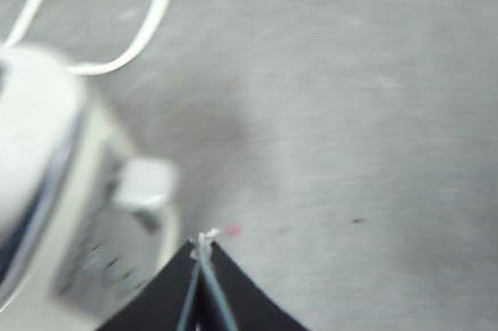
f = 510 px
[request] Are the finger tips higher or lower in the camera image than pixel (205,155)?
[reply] Lower.
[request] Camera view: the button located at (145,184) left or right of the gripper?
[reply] Left.
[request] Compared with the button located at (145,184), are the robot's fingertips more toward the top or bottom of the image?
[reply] Bottom.
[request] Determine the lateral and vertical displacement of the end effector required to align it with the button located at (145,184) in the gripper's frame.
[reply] Left by 32mm, down by 37mm.
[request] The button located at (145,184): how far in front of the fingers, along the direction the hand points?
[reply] 120mm.
